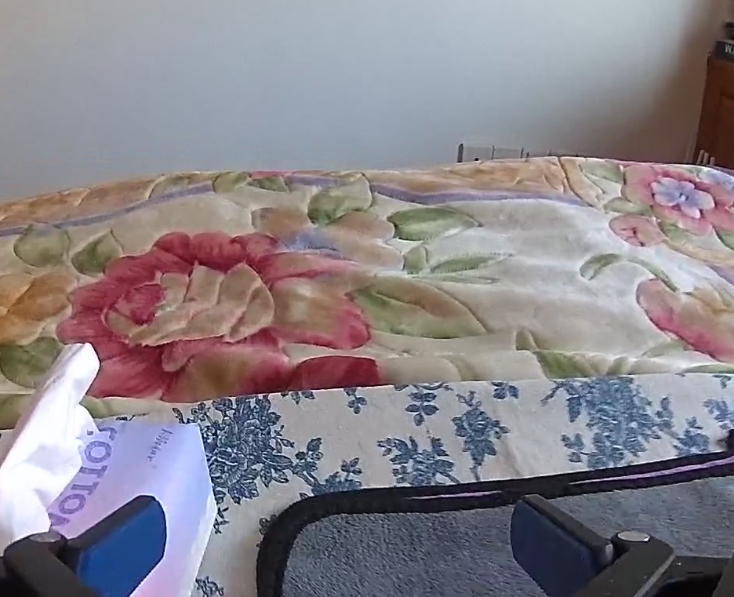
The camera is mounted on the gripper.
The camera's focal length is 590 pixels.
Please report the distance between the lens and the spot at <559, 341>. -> Close to 42.7 cm.
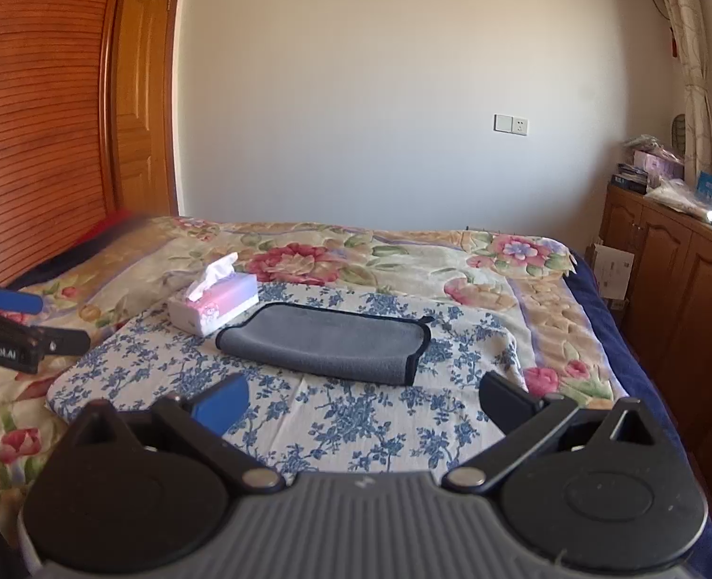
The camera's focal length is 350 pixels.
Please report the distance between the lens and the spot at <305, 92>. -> Close to 155.6 cm.
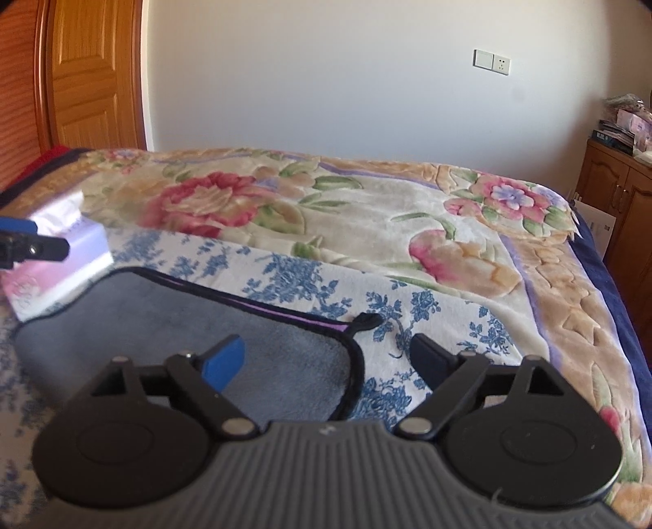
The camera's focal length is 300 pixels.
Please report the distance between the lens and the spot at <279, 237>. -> Close to 41.3 cm.
